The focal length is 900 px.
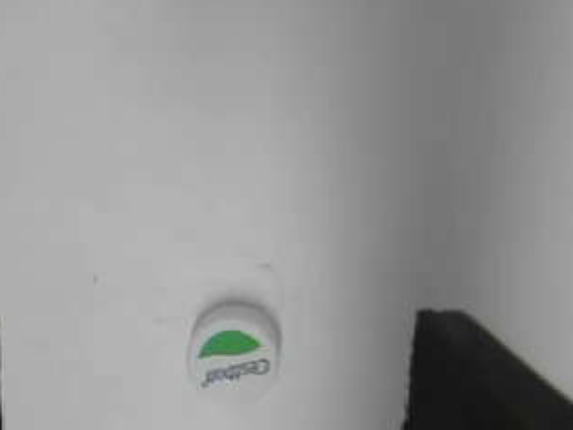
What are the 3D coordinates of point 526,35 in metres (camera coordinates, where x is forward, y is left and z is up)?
(0.290, -0.075, 0.056)

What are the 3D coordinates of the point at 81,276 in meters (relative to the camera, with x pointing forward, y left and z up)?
(0.310, 0.071, -0.021)

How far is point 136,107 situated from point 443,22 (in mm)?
103

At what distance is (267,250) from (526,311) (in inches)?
3.48

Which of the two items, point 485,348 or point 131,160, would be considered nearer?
point 485,348

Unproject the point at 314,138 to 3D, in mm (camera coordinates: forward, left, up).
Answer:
(299, -9, 25)

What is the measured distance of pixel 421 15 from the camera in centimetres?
28.9

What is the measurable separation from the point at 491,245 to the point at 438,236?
18 mm

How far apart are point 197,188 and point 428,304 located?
87 millimetres

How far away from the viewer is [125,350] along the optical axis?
0.315 meters

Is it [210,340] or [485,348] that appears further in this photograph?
[210,340]

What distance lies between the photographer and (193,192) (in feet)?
0.994

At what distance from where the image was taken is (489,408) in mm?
95

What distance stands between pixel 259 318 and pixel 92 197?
71 millimetres

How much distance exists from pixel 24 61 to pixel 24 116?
18 millimetres

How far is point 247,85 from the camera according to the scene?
29.5cm

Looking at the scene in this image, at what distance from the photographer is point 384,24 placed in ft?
0.952

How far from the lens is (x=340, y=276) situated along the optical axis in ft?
1.011

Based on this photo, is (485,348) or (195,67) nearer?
(485,348)

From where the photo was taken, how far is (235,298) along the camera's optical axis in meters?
0.311

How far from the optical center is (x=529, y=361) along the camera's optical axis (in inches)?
12.33
